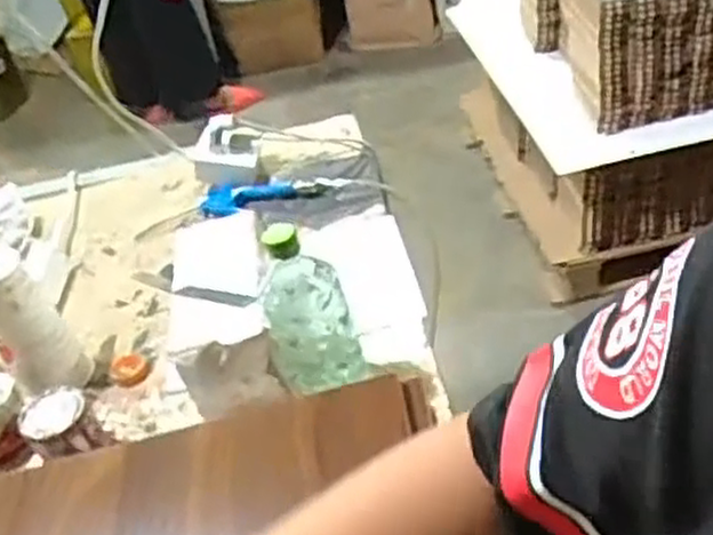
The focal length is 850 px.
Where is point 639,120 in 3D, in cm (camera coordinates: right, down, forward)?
(68.2, -35.4, 202.4)

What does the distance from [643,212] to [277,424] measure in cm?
167.9

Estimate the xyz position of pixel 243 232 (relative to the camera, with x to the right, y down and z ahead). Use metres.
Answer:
(-0.128, -0.040, 0.980)

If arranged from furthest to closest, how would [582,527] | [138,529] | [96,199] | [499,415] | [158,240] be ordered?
[96,199] > [158,240] > [138,529] > [499,415] > [582,527]

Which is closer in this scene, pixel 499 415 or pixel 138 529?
pixel 499 415

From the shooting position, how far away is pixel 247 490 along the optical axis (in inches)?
23.93

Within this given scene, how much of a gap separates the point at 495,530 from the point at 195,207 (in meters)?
0.941

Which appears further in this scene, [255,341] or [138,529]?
[255,341]

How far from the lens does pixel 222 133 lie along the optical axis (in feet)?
4.217

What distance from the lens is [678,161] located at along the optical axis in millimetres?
2021

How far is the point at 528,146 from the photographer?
2.668 metres

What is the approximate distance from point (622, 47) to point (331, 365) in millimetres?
1374

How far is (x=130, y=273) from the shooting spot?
118.2 centimetres

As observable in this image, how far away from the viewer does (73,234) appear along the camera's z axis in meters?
1.250

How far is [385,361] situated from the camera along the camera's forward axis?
897 mm

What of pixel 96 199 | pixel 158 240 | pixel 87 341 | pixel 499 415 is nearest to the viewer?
pixel 499 415

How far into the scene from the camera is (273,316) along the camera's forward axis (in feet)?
2.570

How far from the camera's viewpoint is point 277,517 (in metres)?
0.608

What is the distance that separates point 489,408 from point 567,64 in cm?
228.7

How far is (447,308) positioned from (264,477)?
5.811 feet

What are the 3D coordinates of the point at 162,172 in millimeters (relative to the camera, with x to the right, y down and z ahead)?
(-308, -152, 1376)

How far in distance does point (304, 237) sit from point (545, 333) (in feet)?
3.571

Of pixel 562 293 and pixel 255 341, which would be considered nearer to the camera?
pixel 255 341
